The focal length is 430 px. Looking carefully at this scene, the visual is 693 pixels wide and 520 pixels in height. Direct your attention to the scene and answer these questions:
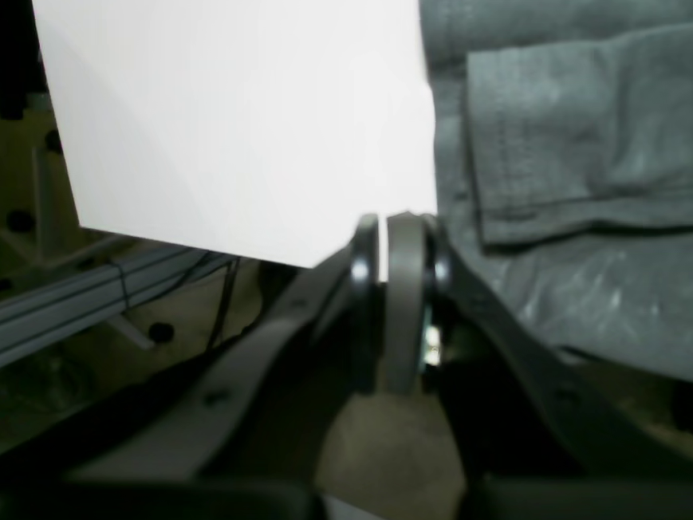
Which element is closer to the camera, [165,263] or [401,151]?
[401,151]

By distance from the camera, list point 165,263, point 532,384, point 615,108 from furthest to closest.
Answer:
1. point 165,263
2. point 615,108
3. point 532,384

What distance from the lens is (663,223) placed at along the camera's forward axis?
128 mm

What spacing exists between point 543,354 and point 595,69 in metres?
0.100

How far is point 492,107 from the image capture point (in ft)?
0.460

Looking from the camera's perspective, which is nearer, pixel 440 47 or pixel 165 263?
pixel 440 47

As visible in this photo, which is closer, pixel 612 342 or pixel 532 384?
pixel 532 384

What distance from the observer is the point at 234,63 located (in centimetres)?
19.8

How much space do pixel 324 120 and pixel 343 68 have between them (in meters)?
0.022

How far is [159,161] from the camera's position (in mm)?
241

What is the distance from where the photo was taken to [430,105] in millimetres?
157

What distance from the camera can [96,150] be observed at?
0.854 feet

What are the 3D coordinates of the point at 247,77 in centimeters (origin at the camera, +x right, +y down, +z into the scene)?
(-4.3, -8.0, 19.7)

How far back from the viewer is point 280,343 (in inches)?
3.04

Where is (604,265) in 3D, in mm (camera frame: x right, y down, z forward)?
(89, 2, 140)

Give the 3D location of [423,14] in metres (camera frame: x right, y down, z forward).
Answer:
(0.026, -0.084, 0.145)

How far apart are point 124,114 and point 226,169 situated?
70mm

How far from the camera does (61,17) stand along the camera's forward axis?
24.5cm

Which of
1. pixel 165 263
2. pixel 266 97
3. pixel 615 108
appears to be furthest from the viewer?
pixel 165 263

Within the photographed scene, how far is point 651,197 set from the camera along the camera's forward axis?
126 millimetres

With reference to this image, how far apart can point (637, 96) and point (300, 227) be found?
143mm

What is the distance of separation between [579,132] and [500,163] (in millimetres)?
26

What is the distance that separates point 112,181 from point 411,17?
0.636 ft
